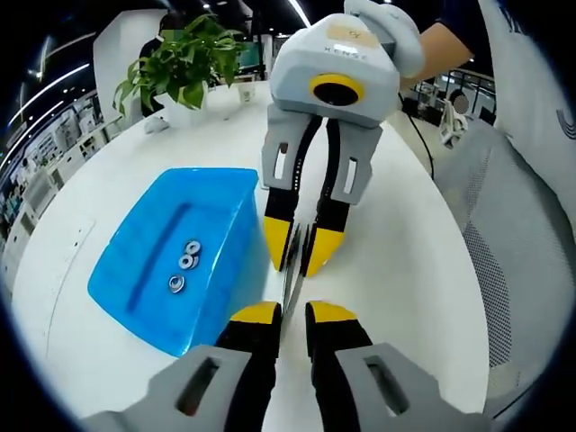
Input: How far off is point x=436, y=110 from whoever took this picture, in cm?
Output: approximately 339.0cm
Input: I need to know which of point x=420, y=210 and point x=247, y=291 is farther from the camera.
Output: point x=420, y=210
Input: Estimate the distance that separates point x=243, y=139 and point x=247, y=291. Report lengths in cm.
Output: approximately 31.2cm
Input: Estimate how far from the lens point x=371, y=282 is. Report lengths in cm.
Output: approximately 15.2cm
Input: From this vantage point, how far off is point x=241, y=130, in cm?
Output: approximately 39.1cm
